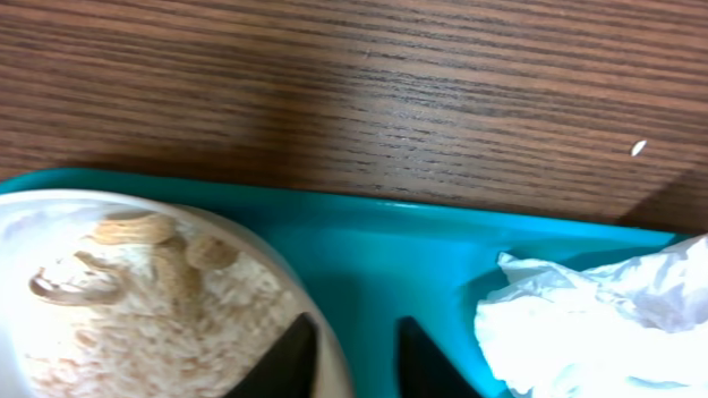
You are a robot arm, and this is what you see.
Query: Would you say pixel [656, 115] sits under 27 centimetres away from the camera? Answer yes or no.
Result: yes
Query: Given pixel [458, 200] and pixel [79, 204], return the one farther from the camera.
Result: The more distant is pixel [458, 200].
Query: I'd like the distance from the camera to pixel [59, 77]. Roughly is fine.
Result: Somewhere near 12 centimetres.
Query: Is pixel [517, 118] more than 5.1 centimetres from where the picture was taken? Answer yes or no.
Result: yes
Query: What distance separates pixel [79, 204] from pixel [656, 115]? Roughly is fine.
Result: 19 centimetres
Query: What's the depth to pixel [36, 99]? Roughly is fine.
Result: Pixel [36, 99] sits about 12 centimetres away.
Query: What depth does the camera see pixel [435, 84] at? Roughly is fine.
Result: Roughly 12 centimetres from the viewpoint.
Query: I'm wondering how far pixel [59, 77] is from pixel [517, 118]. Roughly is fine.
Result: Approximately 15 centimetres.
